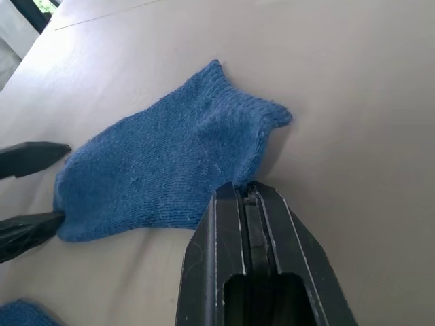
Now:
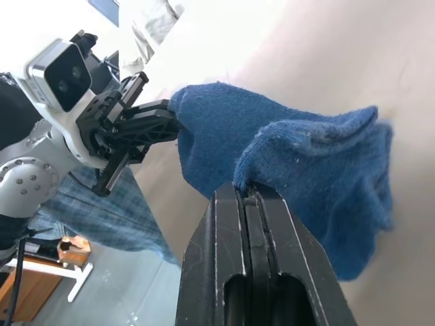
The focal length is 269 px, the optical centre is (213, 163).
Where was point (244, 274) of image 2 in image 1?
on the gripper
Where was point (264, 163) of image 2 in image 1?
moved
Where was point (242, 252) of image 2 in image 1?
on the gripper
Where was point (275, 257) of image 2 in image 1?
on the gripper
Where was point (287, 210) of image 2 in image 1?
on the gripper
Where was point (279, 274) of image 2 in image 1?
on the gripper
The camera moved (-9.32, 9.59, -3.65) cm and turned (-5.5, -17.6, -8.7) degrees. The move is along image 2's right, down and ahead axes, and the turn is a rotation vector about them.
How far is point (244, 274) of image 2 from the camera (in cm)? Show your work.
Same point in image 1: it moves with the camera, so can't triangulate
Depth by eye ≈ 5.6 cm
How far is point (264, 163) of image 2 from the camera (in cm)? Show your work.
Same point in image 1: it moved, so can't triangulate
Depth by eye ≈ 9.3 cm
